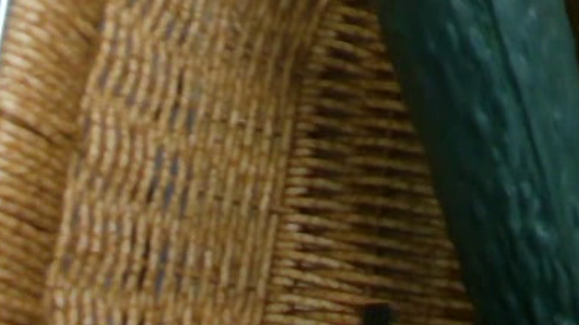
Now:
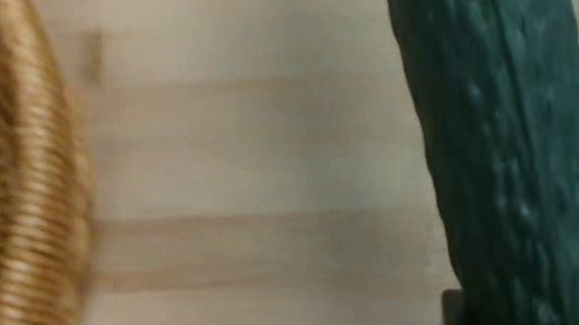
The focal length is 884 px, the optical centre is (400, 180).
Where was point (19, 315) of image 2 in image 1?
out of view
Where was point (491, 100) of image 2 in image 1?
moved
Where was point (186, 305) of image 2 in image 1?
out of view
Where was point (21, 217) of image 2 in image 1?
out of view
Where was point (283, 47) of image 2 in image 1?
out of view
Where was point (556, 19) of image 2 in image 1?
moved
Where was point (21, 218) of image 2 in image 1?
out of view
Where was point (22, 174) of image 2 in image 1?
out of view
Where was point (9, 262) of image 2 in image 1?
out of view
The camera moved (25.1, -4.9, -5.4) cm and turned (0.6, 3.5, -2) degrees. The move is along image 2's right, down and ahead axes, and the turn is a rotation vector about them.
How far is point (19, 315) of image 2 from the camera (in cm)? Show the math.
Match in image 1: out of view, so can't triangulate
Depth ≈ 22.2 cm
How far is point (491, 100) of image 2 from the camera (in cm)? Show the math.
Match in image 1: it moved, so can't triangulate
Depth ≈ 14.2 cm
